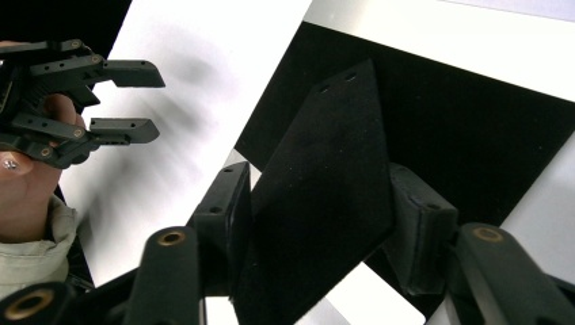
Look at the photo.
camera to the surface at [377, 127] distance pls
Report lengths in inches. 4.3
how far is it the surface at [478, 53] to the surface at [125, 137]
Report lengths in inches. 8.5
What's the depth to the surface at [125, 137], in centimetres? 20.7
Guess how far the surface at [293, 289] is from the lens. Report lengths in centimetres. 8.0
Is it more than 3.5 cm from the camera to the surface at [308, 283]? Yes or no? Yes
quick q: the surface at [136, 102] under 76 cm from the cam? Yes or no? Yes
